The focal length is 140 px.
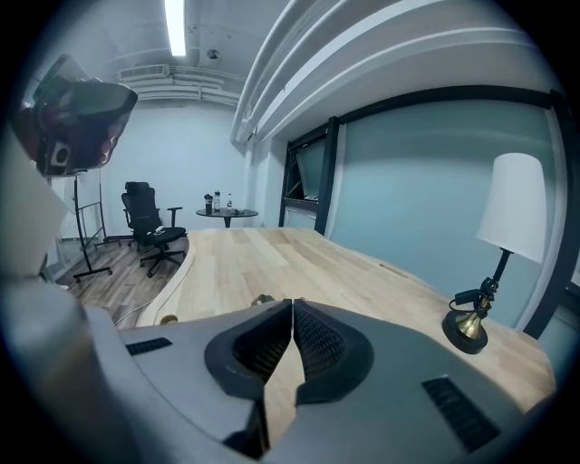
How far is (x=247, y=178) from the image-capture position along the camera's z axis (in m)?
2.319

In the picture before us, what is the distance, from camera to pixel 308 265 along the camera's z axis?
18.01 inches

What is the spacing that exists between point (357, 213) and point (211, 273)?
1074 mm

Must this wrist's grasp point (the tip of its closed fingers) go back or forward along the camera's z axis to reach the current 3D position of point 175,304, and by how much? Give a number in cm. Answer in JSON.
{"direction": "forward", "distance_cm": 10.2}

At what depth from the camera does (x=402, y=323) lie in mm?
217

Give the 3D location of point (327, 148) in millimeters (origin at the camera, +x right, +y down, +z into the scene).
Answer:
(335, -812, 1152)

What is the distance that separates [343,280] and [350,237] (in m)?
0.821

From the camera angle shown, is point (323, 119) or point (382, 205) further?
point (323, 119)

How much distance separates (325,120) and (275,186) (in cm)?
111.2

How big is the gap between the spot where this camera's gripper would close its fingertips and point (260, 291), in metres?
0.226

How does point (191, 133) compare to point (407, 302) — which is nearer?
point (407, 302)

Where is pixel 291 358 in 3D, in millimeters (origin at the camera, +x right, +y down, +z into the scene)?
(-1, 189, 164)

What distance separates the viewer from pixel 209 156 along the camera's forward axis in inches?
85.35

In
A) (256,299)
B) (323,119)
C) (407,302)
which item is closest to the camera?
(256,299)

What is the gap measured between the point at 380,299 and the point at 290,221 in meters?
1.806

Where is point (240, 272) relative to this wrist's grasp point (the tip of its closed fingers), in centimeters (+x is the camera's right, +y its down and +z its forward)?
(-14.1, 5.8, 26.4)

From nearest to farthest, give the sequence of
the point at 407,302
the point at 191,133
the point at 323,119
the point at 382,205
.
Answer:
the point at 407,302, the point at 382,205, the point at 323,119, the point at 191,133

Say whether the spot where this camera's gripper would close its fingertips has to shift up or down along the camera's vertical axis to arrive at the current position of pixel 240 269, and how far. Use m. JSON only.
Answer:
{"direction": "down", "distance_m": 0.053}

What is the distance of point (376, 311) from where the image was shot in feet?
0.854

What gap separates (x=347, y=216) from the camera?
1.141 m

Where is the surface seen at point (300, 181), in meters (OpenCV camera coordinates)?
(0.128, -0.819, 2.065)

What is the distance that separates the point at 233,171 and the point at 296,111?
1.792 meters

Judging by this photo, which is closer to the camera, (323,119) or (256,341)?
(256,341)

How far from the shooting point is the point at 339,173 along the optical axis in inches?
46.32

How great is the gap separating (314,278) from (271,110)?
2048 mm

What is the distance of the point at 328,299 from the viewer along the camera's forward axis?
300 mm

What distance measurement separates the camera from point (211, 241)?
0.560 meters
